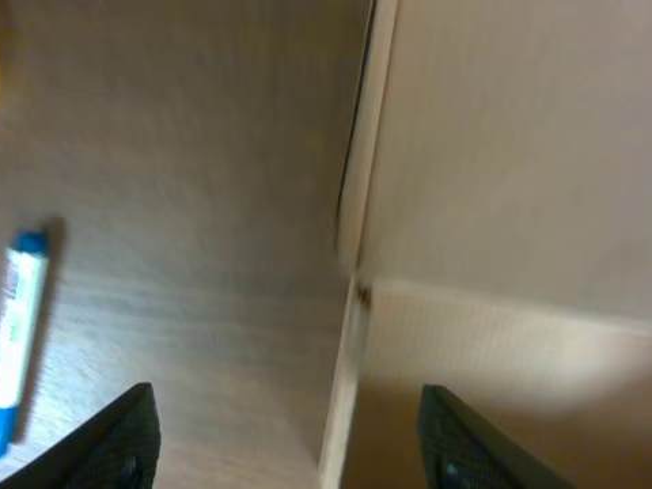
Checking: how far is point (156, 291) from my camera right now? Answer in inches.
8.5
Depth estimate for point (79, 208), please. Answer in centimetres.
21.1
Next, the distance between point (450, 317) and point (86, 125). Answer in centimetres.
19.4
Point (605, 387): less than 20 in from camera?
yes
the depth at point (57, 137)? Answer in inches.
8.1
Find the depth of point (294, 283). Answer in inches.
8.2
